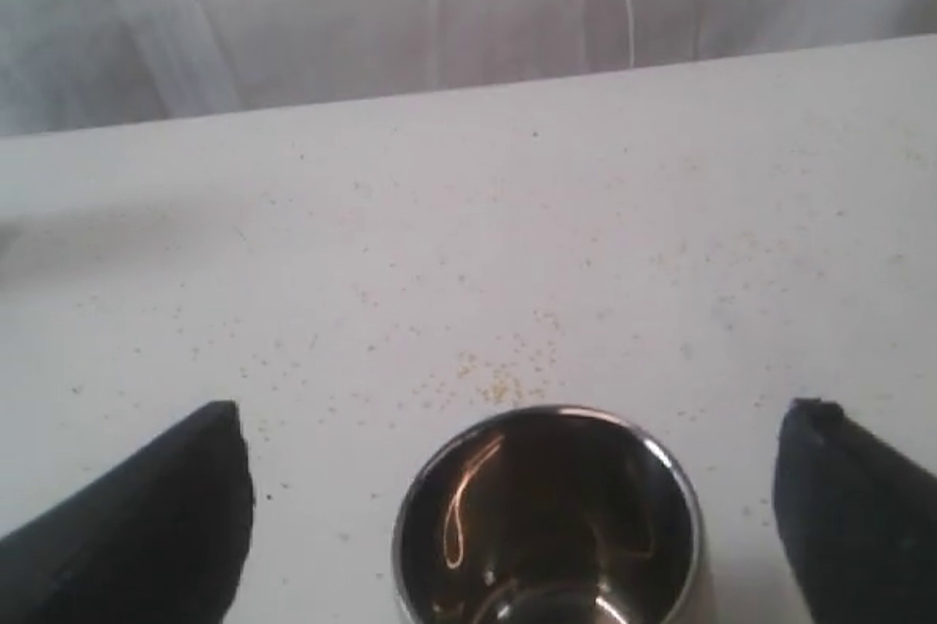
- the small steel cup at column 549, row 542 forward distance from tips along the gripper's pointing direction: 0.069 meters
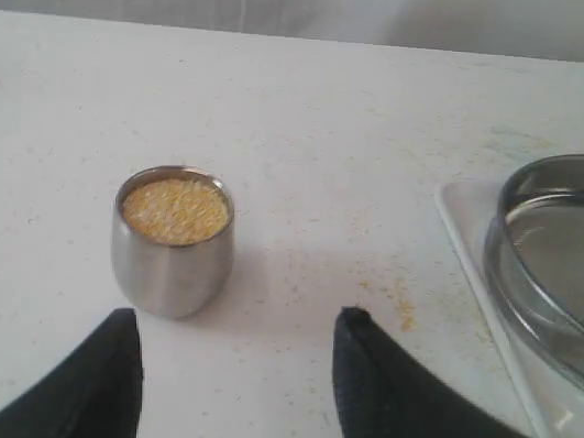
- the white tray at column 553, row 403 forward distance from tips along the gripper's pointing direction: 0.162 meters
